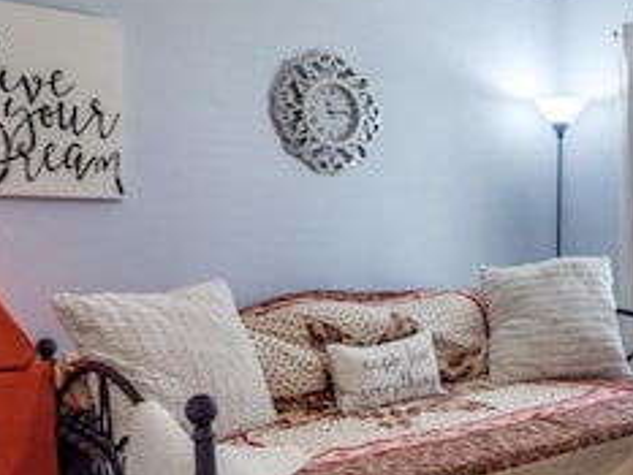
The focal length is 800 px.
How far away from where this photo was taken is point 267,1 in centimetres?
318

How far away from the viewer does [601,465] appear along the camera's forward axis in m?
2.14

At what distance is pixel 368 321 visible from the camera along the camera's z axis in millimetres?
2853

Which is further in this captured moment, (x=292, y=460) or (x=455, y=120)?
(x=455, y=120)

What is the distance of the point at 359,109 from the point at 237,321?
117 cm

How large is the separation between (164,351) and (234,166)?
978 mm

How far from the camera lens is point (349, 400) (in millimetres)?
2595

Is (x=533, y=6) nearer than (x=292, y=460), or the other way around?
(x=292, y=460)

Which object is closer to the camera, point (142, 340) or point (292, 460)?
point (292, 460)

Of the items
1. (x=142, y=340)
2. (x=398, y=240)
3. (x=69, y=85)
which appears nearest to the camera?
(x=142, y=340)

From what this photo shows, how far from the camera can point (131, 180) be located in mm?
2958

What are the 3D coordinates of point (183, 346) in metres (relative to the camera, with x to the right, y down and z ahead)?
(-0.34, 0.30, 2.39)

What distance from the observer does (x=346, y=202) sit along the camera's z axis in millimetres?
3360

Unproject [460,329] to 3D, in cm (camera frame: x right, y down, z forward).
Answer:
(56, 35, 304)

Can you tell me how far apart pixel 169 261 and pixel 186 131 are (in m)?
0.46

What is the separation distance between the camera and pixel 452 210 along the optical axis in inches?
142

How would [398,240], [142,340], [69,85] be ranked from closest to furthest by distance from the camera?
1. [142,340]
2. [69,85]
3. [398,240]

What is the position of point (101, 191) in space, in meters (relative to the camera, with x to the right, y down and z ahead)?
(-0.67, -0.15, 2.89)

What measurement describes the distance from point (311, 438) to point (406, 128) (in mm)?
1629

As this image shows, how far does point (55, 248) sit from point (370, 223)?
1181 millimetres

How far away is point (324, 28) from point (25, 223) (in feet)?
4.28

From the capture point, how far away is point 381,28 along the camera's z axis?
3417 millimetres

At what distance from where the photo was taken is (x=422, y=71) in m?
3.52
